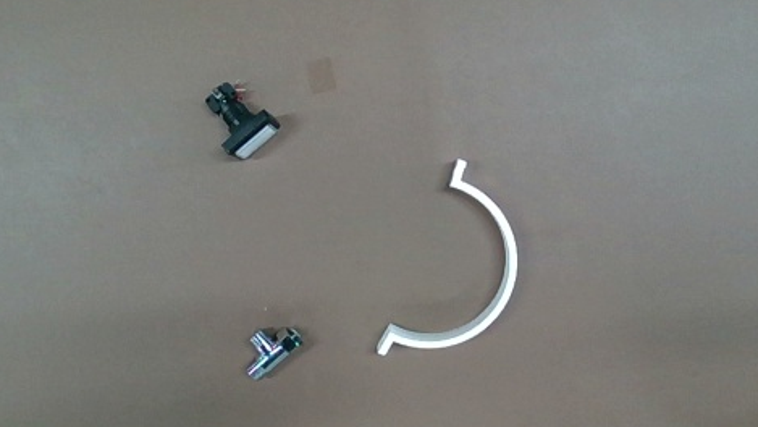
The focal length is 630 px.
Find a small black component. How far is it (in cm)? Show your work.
Pixel: (249, 130)
Opposite edges: (206, 98), (262, 144)
Size in pixels = √((262 − 206)² + (144 − 98)²) = 72 px
Actual size ≈ 6.5 cm
Depth = focal length × actual size / size in pixels = 630 × 6.5 / 72 = 56.9 cm
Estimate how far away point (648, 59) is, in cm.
56.1
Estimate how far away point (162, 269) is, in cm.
59.4
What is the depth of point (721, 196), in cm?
57.7
